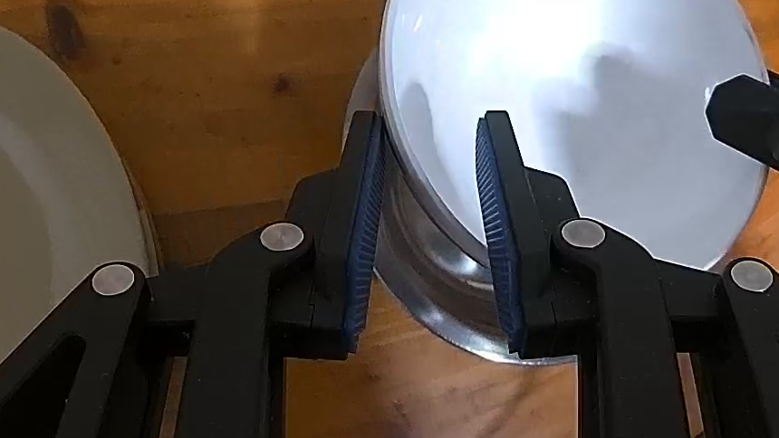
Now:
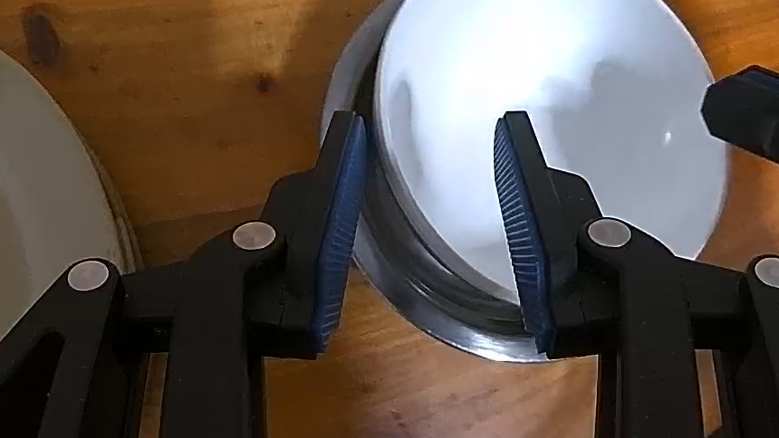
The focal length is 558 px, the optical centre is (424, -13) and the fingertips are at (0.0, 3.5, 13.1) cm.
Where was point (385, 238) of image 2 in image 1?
[400, 238]
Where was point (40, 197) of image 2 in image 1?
[65, 189]
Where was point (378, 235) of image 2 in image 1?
[393, 235]
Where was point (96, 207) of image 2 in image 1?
[121, 203]
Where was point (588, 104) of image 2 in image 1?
[596, 108]
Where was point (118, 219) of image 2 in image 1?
[140, 211]
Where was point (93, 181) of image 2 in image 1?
[119, 174]
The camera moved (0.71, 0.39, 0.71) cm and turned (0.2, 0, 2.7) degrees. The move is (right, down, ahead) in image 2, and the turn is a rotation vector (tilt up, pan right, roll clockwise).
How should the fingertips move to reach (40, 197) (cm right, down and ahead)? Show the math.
Same point in image 1: (65, 189)
Lens distortion: too large to triangulate
Estimated depth ≈ 11.8 cm
Right of the camera ≈ -10.5 cm
Down from the camera ≈ 5.8 cm
Offset = (right, down, depth) − fingertips = (-10.5, 5.8, 11.8) − (0.0, 3.5, 13.1) = (-10.5, 2.3, -1.3) cm
If I closed now, would that point be between the fingertips? no
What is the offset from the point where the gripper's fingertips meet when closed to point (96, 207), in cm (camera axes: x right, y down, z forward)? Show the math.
Same point in image 1: (121, 203)
Lens distortion: too large to triangulate
Estimated depth ≈ 11.9 cm
Right of the camera ≈ -8.6 cm
Down from the camera ≈ 5.8 cm
Offset = (right, down, depth) − fingertips = (-8.6, 5.8, 11.9) − (0.0, 3.5, 13.1) = (-8.6, 2.3, -1.2) cm
If I closed now, would that point be between the fingertips? no
